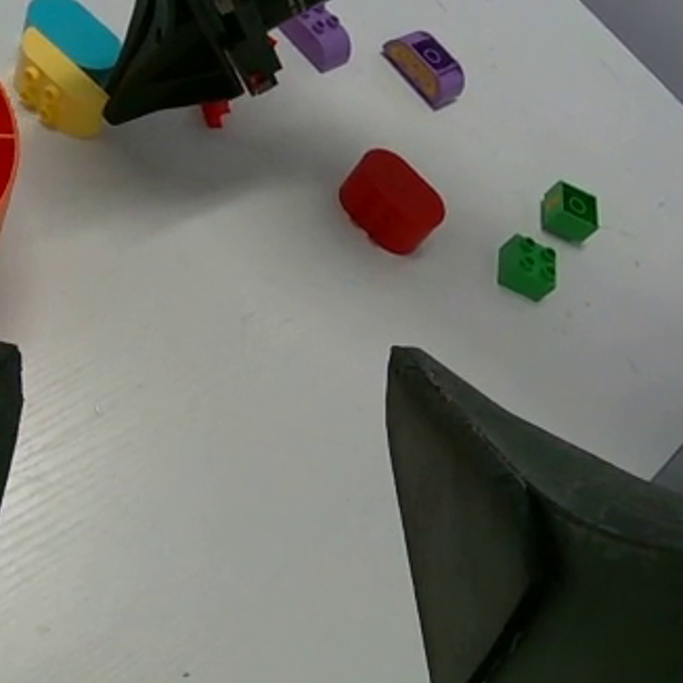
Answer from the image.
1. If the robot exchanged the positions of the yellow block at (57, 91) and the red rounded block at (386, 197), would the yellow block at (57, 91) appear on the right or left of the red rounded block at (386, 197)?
Right
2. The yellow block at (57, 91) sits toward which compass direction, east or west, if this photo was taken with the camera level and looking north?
West
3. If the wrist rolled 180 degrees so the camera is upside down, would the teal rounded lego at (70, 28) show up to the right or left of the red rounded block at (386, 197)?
Right
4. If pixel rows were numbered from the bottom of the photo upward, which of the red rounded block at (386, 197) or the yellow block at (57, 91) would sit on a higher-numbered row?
The yellow block
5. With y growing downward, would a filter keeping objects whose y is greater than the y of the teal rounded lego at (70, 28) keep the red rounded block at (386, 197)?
Yes
